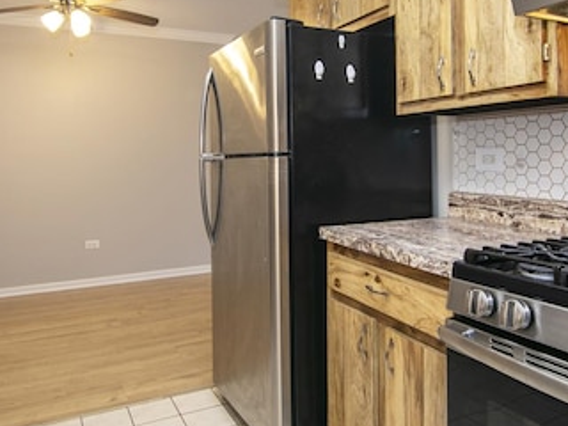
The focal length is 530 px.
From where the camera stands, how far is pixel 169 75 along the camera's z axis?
527 cm

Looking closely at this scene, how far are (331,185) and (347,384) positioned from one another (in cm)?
74

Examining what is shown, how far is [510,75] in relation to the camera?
1555mm

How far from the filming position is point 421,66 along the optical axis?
191cm

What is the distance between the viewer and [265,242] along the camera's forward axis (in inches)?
82.3

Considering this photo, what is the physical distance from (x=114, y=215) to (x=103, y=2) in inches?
78.7

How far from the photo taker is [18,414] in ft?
8.79

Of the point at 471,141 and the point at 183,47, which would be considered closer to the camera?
the point at 471,141

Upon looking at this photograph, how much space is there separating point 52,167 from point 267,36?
11.7 ft

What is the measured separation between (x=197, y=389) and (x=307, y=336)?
41.4 inches

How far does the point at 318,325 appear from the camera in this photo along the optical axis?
7.04 feet

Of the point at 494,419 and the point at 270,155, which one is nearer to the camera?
the point at 494,419

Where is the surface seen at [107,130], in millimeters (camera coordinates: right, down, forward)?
(-1684, -805, 5049)

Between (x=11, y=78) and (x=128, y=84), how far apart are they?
39.4 inches

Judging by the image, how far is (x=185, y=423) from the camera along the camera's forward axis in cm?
256

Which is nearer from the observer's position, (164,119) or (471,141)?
(471,141)

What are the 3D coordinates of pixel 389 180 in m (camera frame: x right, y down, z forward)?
(0.45, -0.14, 2.20)

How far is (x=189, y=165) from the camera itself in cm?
542

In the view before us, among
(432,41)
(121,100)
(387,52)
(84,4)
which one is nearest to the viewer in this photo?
(432,41)

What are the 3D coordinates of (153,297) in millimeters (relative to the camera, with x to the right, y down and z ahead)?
(-1126, 714, 4701)

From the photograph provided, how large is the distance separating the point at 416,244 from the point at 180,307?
309 centimetres

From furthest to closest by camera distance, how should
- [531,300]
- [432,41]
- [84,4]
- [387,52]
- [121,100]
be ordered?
[121,100]
[84,4]
[387,52]
[432,41]
[531,300]

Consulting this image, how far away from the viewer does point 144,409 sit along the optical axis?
106 inches
